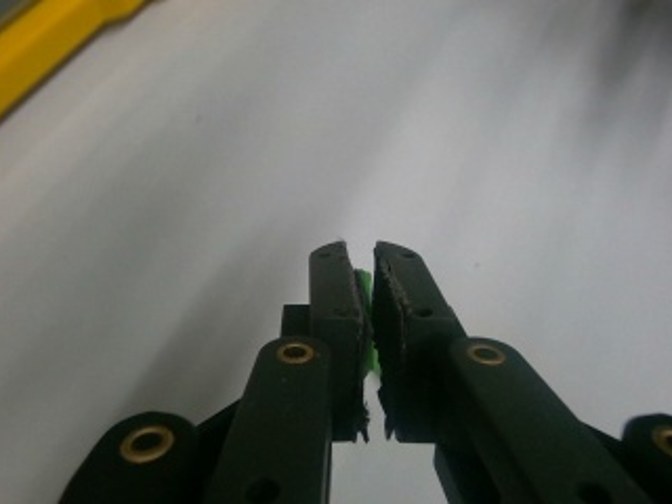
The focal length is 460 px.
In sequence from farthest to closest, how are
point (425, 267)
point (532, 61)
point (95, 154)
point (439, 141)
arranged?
1. point (532, 61)
2. point (439, 141)
3. point (95, 154)
4. point (425, 267)

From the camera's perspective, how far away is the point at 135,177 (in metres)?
0.172

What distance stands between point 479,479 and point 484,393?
0.039 ft

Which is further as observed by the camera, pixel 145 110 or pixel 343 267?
pixel 145 110

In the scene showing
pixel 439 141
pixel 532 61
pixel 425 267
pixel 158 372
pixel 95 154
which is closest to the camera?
pixel 425 267

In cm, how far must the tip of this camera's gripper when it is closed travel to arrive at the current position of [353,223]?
7.3

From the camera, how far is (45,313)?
14.8 cm

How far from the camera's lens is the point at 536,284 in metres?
0.191

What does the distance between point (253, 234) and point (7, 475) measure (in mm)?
107

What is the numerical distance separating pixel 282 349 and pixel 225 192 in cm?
11.7

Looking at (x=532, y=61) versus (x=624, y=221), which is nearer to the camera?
(x=624, y=221)

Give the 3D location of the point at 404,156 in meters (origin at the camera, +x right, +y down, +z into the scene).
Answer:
(0.030, -0.042, 0.202)

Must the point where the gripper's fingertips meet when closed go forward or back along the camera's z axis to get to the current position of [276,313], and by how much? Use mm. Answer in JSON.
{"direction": "forward", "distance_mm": 50}

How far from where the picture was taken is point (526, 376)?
0.067 m

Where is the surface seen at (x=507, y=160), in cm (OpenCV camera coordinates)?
(7.9, -4.2, 21.3)

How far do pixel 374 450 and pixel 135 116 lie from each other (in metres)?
0.157

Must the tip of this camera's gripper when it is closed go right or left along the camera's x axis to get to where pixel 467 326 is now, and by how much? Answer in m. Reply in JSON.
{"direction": "right", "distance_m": 0.045}

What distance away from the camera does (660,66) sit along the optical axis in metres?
0.261

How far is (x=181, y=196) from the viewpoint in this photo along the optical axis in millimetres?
173

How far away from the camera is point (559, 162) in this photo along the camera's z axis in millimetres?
219

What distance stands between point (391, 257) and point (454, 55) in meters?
0.170

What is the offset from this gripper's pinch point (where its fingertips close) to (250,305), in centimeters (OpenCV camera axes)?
(-3.7, 1.2, 5.0)

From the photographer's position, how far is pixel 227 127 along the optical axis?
0.620 ft

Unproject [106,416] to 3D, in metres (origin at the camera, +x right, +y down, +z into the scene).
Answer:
(-0.073, 0.052, 0.141)

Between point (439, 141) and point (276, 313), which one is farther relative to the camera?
point (439, 141)

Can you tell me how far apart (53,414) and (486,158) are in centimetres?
19.6

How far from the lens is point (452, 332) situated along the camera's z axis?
8.0cm
